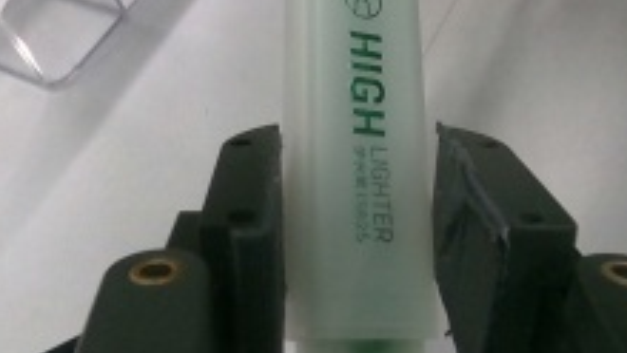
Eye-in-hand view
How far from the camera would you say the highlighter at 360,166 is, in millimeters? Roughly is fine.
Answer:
101 millimetres
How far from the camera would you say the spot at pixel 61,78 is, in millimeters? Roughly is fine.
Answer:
242 millimetres
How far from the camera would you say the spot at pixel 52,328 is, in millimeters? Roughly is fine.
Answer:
185 millimetres
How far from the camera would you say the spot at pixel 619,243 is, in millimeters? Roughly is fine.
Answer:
173 millimetres
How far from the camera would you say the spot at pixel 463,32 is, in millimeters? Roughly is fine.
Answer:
226 millimetres
